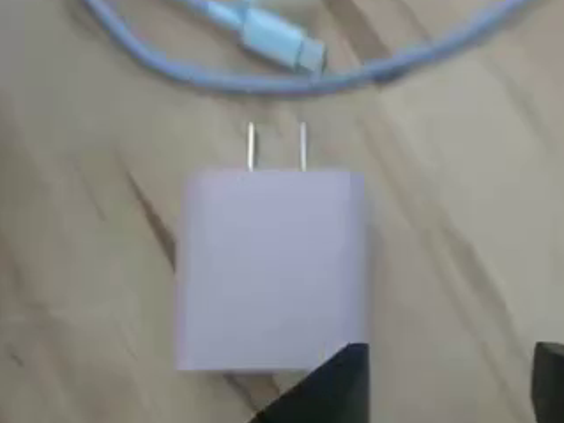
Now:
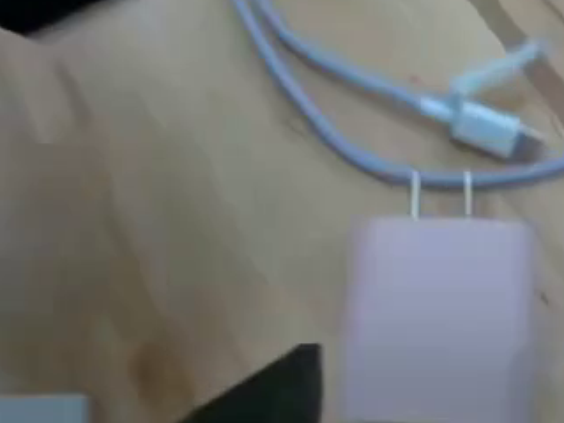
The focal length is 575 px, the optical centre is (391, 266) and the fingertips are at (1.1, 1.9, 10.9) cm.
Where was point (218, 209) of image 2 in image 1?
out of view
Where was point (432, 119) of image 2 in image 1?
[221, 25]
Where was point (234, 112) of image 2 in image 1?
[16, 0]
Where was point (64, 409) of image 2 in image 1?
out of view
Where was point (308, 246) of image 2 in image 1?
[90, 142]
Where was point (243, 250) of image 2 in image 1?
[18, 143]
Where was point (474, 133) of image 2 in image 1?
[263, 43]
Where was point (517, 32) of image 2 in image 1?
out of view
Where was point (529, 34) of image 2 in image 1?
out of view
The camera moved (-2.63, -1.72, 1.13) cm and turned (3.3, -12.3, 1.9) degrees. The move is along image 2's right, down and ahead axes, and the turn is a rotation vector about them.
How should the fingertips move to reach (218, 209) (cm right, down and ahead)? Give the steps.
Match in image 1: out of view, so can't triangulate
Depth ≈ 17.5 cm
Right of the camera = (x - centre x) * depth / focal length = (218 - 391) * 17.5 / 575 = -5.3 cm
Down from the camera = (y - centre y) * depth / focal length = (209 - 266) * 17.5 / 575 = -1.7 cm
From the fingertips = (right, down, depth) - fingertips = (-5.3, -1.7, 17.5) - (1.1, 1.9, 10.9) = (-6.4, -3.6, 6.6) cm
Is that point where the fingertips would close? no
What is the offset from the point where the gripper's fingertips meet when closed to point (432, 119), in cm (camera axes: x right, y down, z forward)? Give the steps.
Match in image 1: (221, 25)
Lens distortion: small
Without the rotation = (221, 25) rotated by (-3.3, 12.3, -1.9) degrees = (344, 75)
Shift in x = 344 - 432 = -88 px
Pixels from centre = 344 - 391 = -47 px
Depth = (focal length * move right - pixels from centre * move ahead) / shift = (575 * (-2.63) - (-47) * 1.13) / (-88) = (-1512.25 - (-53.11)) / (-88) = -1459.14 / (-88) = 16.6 cm
Right of the camera = (x - centre x) * depth / focal length = (432 - 391) * 16.6 / 575 = 1.2 cm
Down from the camera = (y - centre y) * depth / focal length = (119 - 266) * 16.6 / 575 = -4.2 cm
From the fingertips = (right, down, depth) - fingertips = (1.2, -4.2, 16.6) - (1.1, 1.9, 10.9) = (0.1, -6.1, 5.7) cm
Is that point where the fingertips would close? no
